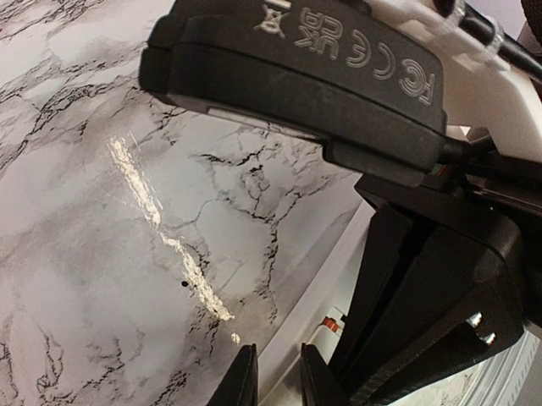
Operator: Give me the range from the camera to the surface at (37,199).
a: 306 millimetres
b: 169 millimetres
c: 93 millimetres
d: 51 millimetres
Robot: c: 93 millimetres
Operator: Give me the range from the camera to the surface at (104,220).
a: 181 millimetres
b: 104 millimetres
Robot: b: 104 millimetres
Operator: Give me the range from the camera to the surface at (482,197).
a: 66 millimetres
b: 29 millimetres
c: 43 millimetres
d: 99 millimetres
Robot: a: 66 millimetres
